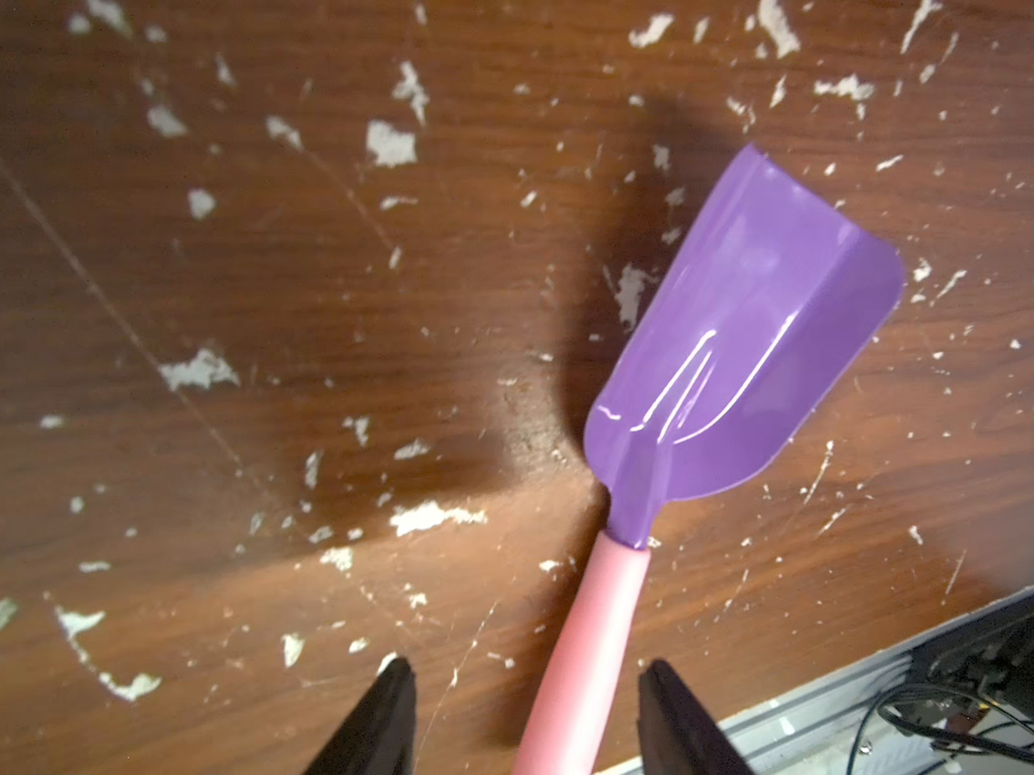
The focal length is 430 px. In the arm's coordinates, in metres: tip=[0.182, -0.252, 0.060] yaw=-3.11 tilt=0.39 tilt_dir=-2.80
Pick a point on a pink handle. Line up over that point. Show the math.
Pink handle: pixel (559, 746)
Where the gripper would land: (471, 533)
Error right in the image ≈ 0.017 m
Error up in the image ≈ -0.058 m
Image right, in the arm's axes = (cos(yaw), sin(yaw)) = (cos(-3.11), sin(-3.11)) = (-1.000, -0.032)
Image up, in the arm's axes = (-sin(yaw), cos(yaw)) = (0.032, -1.000)
Move = error right × image right + error up × image up = 0.017 × (-1.000, -0.032) + (-0.058) × (0.032, -1.000) = (-0.019, 0.057) m
Target = tip + move = (0.182, -0.252) + (-0.019, 0.057) = (0.163, -0.195) m
Distance to move = √((-0.019)² + 0.057²) = 0.060 m
Already lined up (within 0.02 m)? 0.060 ≥ 0.02, so no
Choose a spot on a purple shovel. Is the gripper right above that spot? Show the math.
Purple shovel: pixel (779, 292)
Where the gripper would land: (471, 533)
Error right in the image ≈ 0.089 m
Error up in the image ≈ 0.065 m
Image right, in the arm's axes = (cos(yaw), sin(yaw)) = (cos(-3.11), sin(-3.11)) = (-1.000, -0.032)
Image up, in the arm's axes = (-sin(yaw), cos(yaw)) = (0.032, -1.000)
Move = error right × image right + error up × image up = 0.089 × (-1.000, -0.032) + 0.065 × (0.032, -1.000) = (-0.087, -0.068) m
Target = tip + move = (0.182, -0.252) + (-0.087, -0.068) = (0.095, -0.320) m
Distance to move = √((-0.087)² + (-0.068)²) = 0.110 m
Lined up (within 0.02 m)? 0.110 ≥ 0.02, so no
